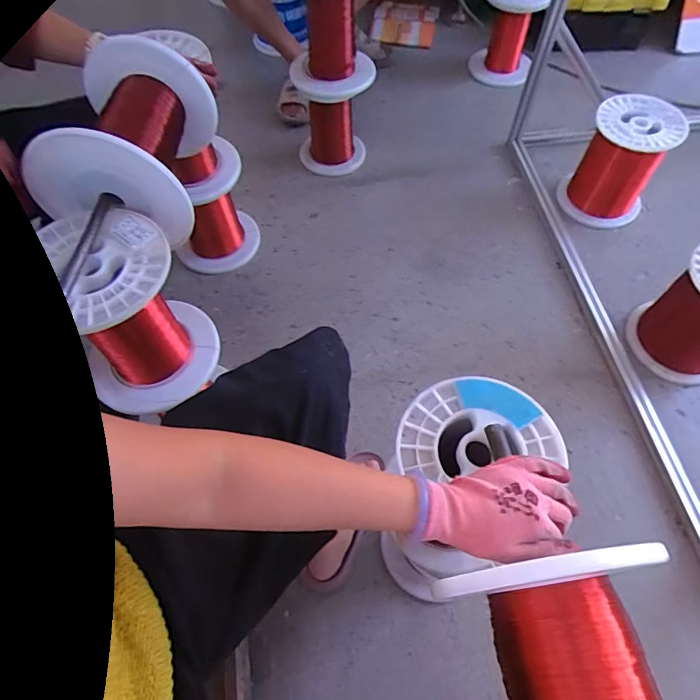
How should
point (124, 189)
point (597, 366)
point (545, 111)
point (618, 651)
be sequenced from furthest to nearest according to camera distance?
1. point (545, 111)
2. point (597, 366)
3. point (124, 189)
4. point (618, 651)

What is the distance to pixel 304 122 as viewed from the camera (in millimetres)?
1447

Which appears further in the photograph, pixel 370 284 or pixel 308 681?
pixel 370 284

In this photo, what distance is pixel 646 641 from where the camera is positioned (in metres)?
0.787

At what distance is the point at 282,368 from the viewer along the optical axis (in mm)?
527

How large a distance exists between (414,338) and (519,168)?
0.627 m

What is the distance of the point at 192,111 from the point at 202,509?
2.267 feet

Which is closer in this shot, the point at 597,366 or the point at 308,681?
the point at 308,681

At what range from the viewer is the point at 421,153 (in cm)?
139.7

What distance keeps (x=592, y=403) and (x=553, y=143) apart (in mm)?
787

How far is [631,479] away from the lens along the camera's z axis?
2.906 feet

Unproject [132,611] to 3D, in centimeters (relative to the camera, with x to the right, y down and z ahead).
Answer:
(-18.7, 22.5, 40.3)

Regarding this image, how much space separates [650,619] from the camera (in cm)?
79.8

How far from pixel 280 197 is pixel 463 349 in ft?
2.196

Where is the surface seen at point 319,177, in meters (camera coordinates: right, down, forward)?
(-0.087, -0.493, 1.336)

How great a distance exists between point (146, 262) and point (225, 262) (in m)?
0.576

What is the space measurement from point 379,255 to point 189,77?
0.585 metres

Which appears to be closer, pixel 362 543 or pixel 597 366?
pixel 362 543

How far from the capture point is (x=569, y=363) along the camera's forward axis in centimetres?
100.8

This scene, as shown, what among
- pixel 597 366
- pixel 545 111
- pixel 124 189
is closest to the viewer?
pixel 124 189

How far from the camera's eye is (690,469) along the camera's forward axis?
35.98 inches

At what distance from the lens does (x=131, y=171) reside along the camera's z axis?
612 mm

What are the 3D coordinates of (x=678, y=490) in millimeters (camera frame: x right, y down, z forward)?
(623, 266, 887)
